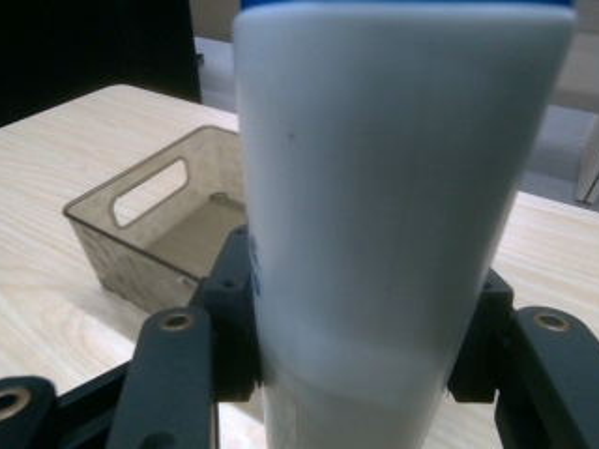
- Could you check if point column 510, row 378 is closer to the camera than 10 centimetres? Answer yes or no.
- Yes.
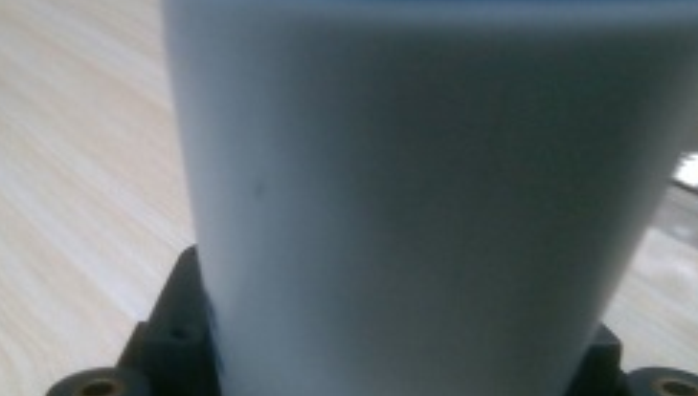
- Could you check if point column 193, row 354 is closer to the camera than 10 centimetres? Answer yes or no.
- Yes.
